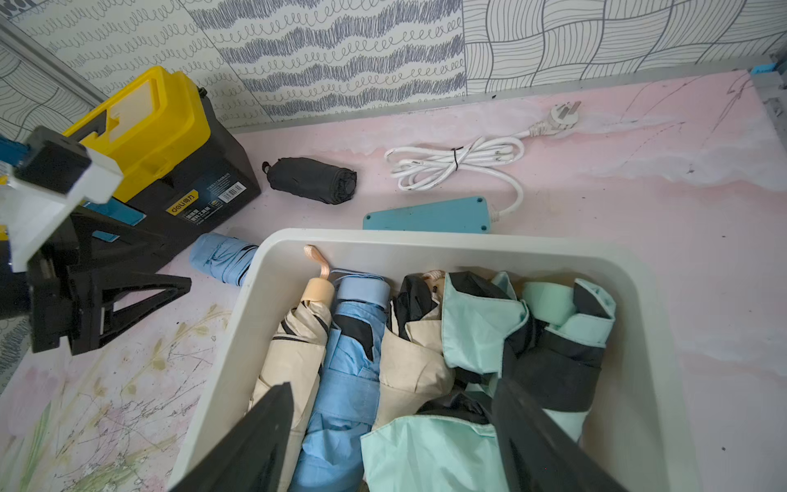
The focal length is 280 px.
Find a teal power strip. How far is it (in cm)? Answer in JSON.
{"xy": [452, 216], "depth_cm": 33.7}
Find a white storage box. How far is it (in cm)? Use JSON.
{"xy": [638, 436], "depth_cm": 14.4}
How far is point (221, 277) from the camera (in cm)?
40.2
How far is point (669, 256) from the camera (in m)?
0.281
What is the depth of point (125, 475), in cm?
35.6
